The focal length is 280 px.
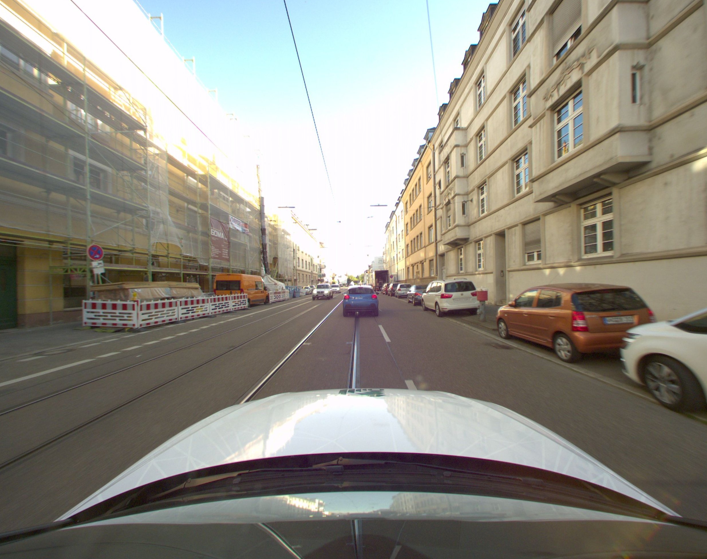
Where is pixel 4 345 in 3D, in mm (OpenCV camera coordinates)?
(-9663, 1807, 7831)

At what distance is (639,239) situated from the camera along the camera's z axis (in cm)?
742

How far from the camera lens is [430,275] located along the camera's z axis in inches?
1175

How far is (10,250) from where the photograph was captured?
10.6 metres

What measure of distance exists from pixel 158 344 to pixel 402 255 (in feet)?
143

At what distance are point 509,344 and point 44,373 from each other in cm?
1000

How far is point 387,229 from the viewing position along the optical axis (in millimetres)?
68585

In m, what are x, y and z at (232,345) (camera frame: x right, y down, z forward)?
(-3.19, 1.73, 7.38)

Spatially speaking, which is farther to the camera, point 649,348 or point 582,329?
point 582,329

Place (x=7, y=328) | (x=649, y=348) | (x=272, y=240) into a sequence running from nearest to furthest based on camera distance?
(x=649, y=348)
(x=7, y=328)
(x=272, y=240)

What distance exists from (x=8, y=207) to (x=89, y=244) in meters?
2.46

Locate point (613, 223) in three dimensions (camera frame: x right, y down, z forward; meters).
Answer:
(7.61, -1.61, 8.02)

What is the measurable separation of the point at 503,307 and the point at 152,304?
12894mm

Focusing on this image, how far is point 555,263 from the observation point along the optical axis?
1058 centimetres

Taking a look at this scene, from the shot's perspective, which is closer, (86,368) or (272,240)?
(86,368)

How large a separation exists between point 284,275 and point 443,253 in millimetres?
23232

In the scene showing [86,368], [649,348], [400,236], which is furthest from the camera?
[400,236]

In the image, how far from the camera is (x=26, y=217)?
1059cm

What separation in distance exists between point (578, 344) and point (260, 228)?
35659 mm

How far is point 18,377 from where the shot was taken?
16.8 ft

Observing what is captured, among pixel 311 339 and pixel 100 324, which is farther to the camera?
pixel 100 324

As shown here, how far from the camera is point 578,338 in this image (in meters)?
5.03

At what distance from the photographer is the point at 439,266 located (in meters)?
26.3
